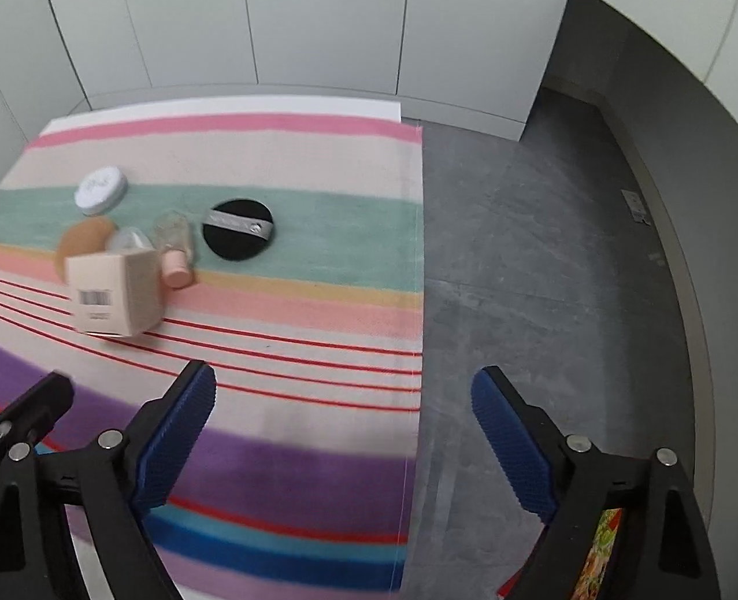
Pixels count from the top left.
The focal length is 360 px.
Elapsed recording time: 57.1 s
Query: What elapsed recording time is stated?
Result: The stated elapsed recording time is 57.1 s.
Query: Please tell me the depth of the jar at (102, 187) as seen from the camera.
Result: 10.1 inches
Query: Looking at this photo, would you say the pink-capped bottle at (175, 248) is nearer to the camera than the box at (116, 294)? (Y/N)
Result: N
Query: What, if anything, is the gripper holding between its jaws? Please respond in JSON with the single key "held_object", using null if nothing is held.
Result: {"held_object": null}
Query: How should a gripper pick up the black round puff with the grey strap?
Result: It should pinch the soft puff gently by its opposite edges and lift it straight up.
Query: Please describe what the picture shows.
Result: A two-jawed gripper is positioned over a striped cloth on which a small carton, a black round puff, a round white item and a few other small items are lying, with a grey floor to the right.
